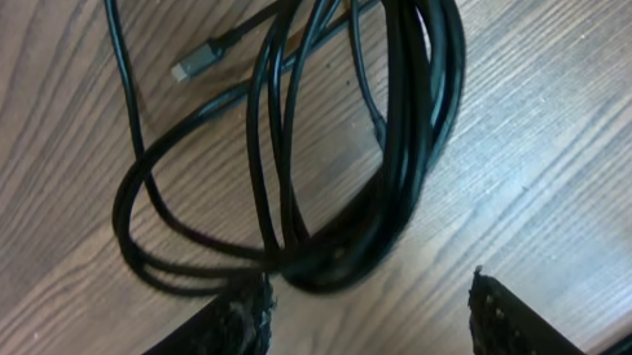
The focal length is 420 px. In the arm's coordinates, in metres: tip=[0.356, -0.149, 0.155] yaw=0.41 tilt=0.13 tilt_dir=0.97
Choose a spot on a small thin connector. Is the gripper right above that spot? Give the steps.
Small thin connector: at (205, 55)
Spot straight below the gripper: (346, 97)
Offset right in the image ~ -0.073 m
Offset up in the image ~ 0.027 m
Image right, in the arm's axes = (cos(yaw), sin(yaw)) = (cos(0.41), sin(0.41)) = (0.917, 0.399)
Image up, in the arm's axes = (-sin(yaw), cos(yaw)) = (-0.399, 0.917)
Move = offset right * image right + offset up * image up = -0.073 * (0.917, 0.399) + 0.027 * (-0.399, 0.917) = (-0.078, -0.004) m
New position = tip + move = (0.356, -0.149) + (-0.078, -0.004) = (0.278, -0.153) m
Length of the move = sqrt((-0.078)**2 + (-0.004)**2) = 0.078 m
Lined up (within 0.02 m)? 0.078 >= 0.02, so no
